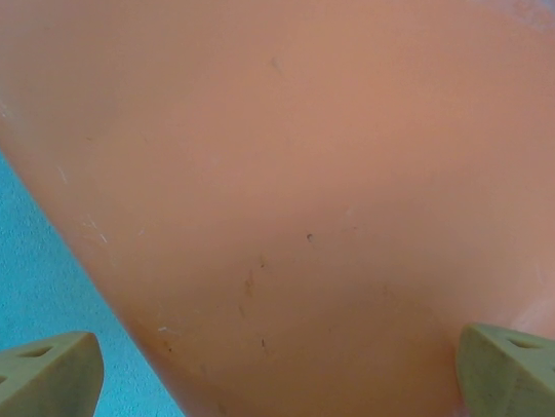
(1) Identify whichever of point x=57, y=318 and point x=39, y=408 lies farther from the camera.
Solution: point x=57, y=318
(2) In the actual world, point x=475, y=45 is how far from point x=57, y=318? Measure in cm.
Solution: 17.7
(3) the depth at point x=372, y=263? Measure in cm.
Solution: 10.0
(4) point x=475, y=45 further from lens than point x=80, y=407
Answer yes or no.
Solution: yes
(5) Let me check the distance from point x=39, y=408 to point x=372, y=263. Measure in cm.
Solution: 7.6
(6) What's the distance to point x=337, y=377 from the camera position? Measure in cm.
Solution: 9.6
